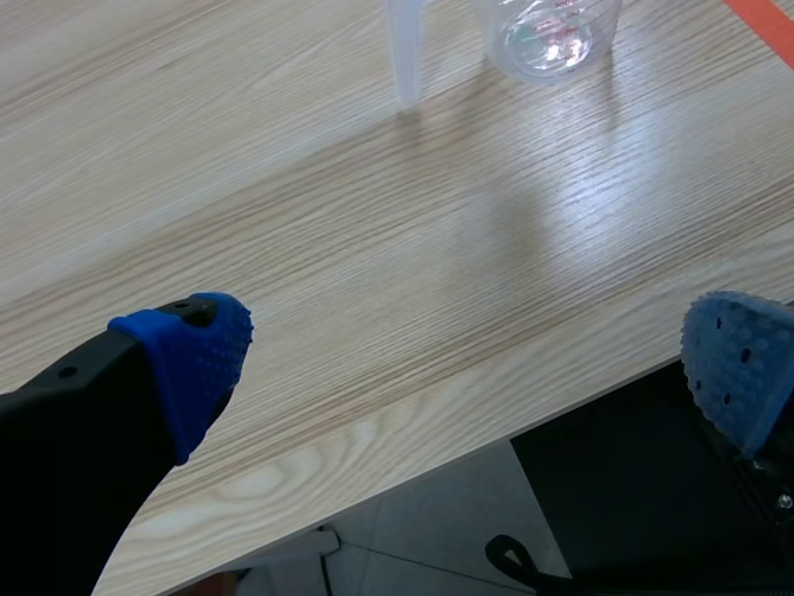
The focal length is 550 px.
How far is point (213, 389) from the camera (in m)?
0.098
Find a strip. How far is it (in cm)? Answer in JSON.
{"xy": [768, 20], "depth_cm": 30.4}
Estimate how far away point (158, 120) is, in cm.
37.8
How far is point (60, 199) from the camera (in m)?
0.370
